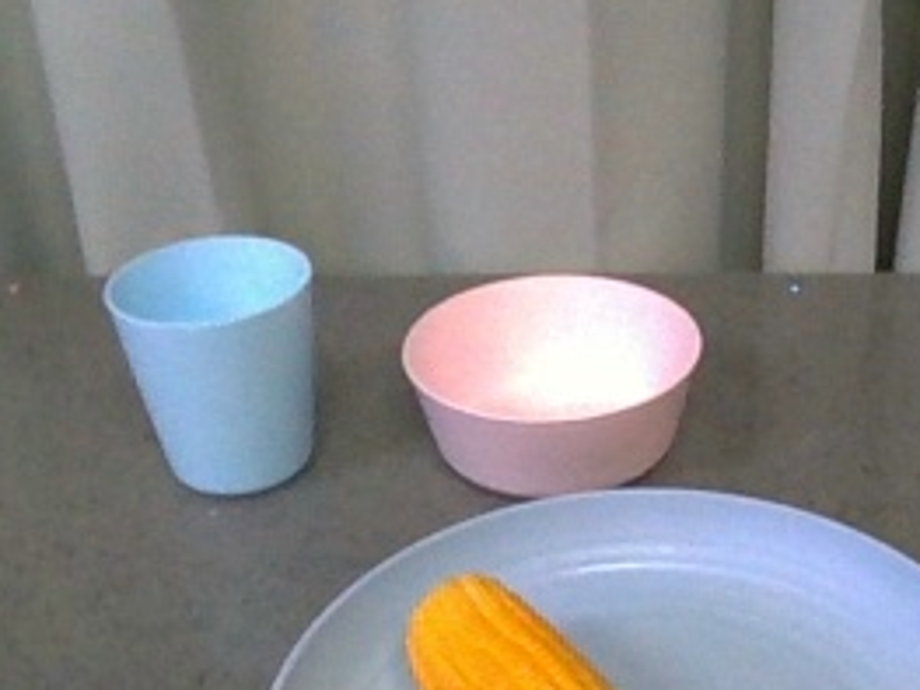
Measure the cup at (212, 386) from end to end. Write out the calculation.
Real size ≈ 10.4 cm
Opposite edges: (205, 240), (218, 491)
Size in pixels = √((218 − 205)² + (491 − 240)²) = 251 px
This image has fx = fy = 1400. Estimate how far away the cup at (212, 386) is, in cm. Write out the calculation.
Depth = focal length × real size / size in pixels = 1400 × 10.4 / 251 = 58.0 cm
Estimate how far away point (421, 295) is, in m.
0.71
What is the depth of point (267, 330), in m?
0.52
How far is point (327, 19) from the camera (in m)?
0.68
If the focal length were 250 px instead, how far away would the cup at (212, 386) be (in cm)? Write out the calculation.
Depth = focal length × real size / size in pixels = 250 × 10.4 / 251 = 10.4 cm
